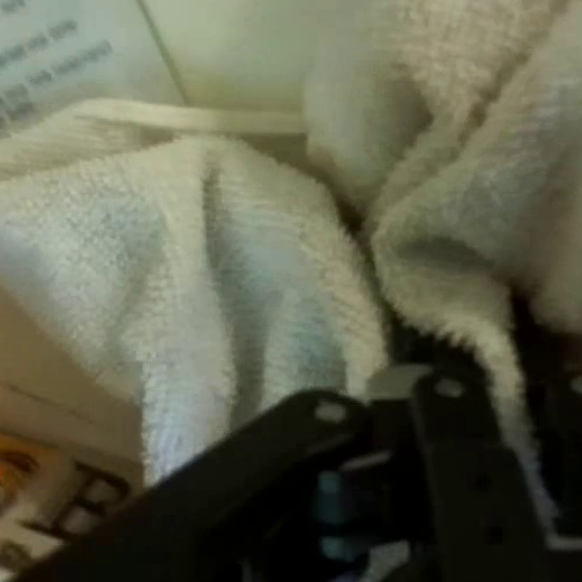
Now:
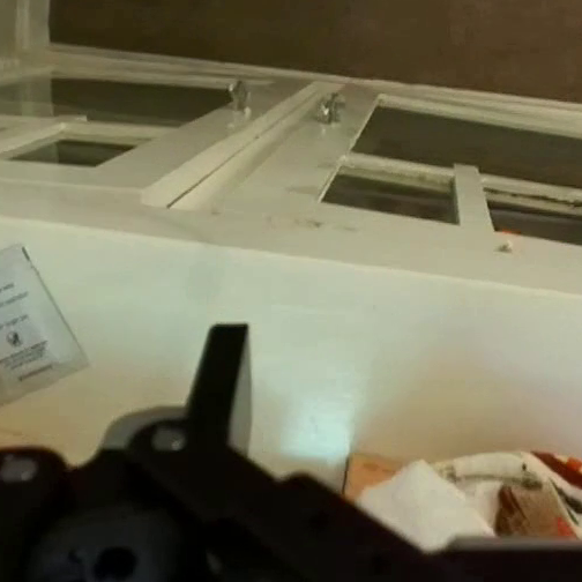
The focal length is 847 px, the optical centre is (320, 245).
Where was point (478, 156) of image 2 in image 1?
out of view
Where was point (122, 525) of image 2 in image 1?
on the gripper
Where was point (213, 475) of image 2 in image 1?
on the gripper
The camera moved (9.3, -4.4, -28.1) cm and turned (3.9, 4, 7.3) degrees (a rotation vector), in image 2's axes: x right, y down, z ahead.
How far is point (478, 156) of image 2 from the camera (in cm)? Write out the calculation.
Same point in image 1: out of view, so can't triangulate
Depth by eye: about 92.1 cm
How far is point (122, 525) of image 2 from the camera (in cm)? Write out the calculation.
Same point in image 1: it moves with the camera, so can't triangulate
Depth by eye: about 11.2 cm
